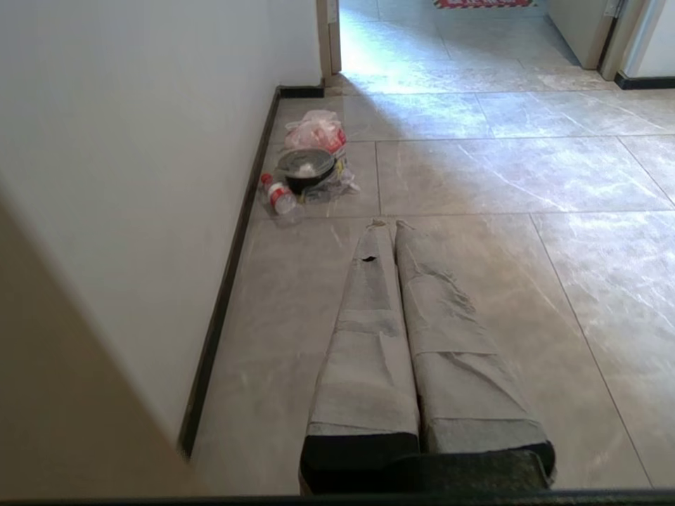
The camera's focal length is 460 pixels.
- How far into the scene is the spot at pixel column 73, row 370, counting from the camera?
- The spot at pixel column 73, row 370 appears at a camera distance of 24.6 cm.
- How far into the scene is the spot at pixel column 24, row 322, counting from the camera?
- The spot at pixel column 24, row 322 appears at a camera distance of 21.2 cm.
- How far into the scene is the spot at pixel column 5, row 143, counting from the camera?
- The spot at pixel column 5, row 143 appears at a camera distance of 42.0 cm.
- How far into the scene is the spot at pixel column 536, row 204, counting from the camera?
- The spot at pixel column 536, row 204 appears at a camera distance of 125.7 cm.
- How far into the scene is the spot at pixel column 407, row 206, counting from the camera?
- The spot at pixel column 407, row 206 appears at a camera distance of 127.9 cm.
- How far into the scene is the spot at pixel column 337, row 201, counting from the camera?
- The spot at pixel column 337, row 201 appears at a camera distance of 131.3 cm.
